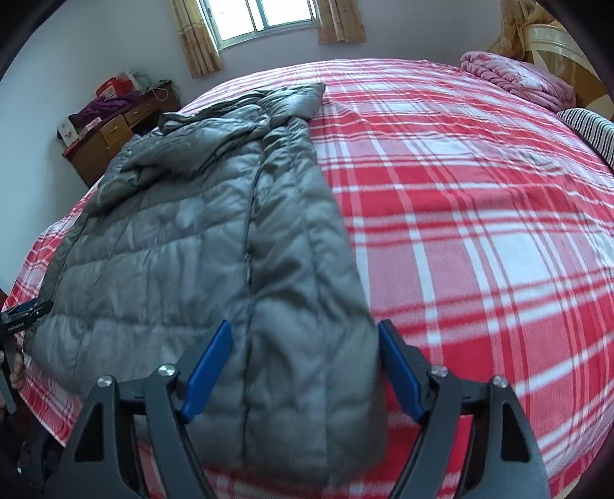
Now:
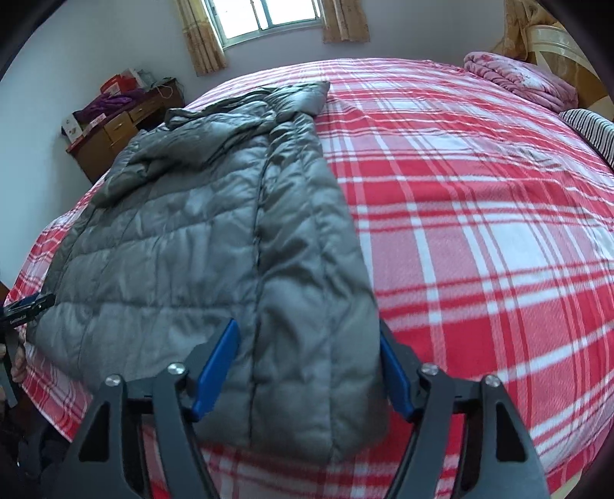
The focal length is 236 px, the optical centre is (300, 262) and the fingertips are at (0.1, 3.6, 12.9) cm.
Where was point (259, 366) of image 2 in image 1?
[250, 390]
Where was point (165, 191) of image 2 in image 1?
[157, 200]
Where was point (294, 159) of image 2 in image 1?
[287, 169]
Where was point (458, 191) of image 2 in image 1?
[458, 200]
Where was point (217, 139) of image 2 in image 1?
[209, 146]
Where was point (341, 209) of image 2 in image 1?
[336, 223]
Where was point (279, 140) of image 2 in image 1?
[273, 147]
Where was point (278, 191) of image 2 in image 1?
[271, 204]
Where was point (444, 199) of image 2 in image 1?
[443, 208]
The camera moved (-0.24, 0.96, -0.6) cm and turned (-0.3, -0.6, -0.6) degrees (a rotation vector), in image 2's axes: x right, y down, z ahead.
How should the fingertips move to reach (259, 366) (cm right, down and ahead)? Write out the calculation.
In image 1: (250, 390)
Lens distortion: too large to triangulate
Estimated depth: about 10.0 cm
Right of the camera: about -1.9 cm
Down from the camera: about 4.8 cm
From the fingertips = (right, down, depth) - fingertips = (-1.9, 4.8, 10.0) - (0.1, 3.6, 12.9) = (-2.0, 1.2, -2.9) cm
Would the fingertips close on that exact spot? maybe
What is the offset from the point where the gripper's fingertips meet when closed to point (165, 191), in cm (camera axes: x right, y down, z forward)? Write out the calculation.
In image 1: (157, 200)
Lens distortion: too large to triangulate
Estimated depth: about 22.4 cm
Right of the camera: about -15.2 cm
Down from the camera: about -8.0 cm
From the fingertips = (right, down, depth) - fingertips = (-15.2, -8.0, 22.4) - (0.1, 3.6, 12.9) = (-15.3, -11.6, 9.5) cm
Would the fingertips close on that exact spot? no
